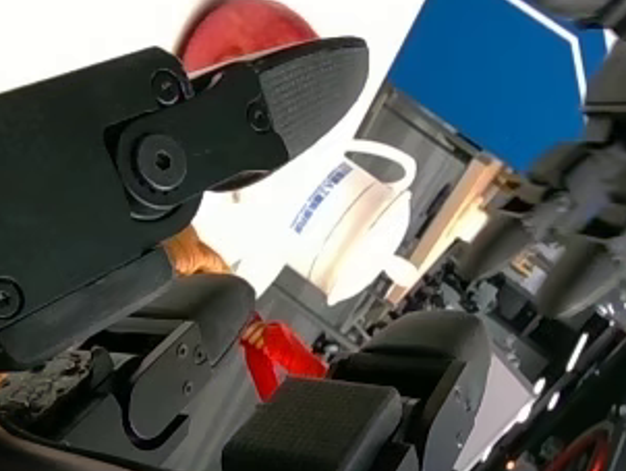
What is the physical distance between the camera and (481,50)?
1.266m

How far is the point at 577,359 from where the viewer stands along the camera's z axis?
228.23 inches

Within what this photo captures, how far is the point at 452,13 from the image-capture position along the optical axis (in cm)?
126.7

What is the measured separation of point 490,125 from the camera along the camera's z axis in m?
1.313

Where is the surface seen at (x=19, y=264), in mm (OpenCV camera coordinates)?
(-28, 3, 77)

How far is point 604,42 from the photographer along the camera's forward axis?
116.0cm

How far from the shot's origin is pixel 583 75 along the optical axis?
1196mm

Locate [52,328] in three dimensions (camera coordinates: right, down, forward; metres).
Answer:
(-0.026, 0.009, 0.082)

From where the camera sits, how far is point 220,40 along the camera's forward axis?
0.381 m

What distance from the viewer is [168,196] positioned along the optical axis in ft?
0.284

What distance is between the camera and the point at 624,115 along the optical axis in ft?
1.179

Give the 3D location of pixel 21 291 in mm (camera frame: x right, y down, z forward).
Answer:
(-28, 5, 79)
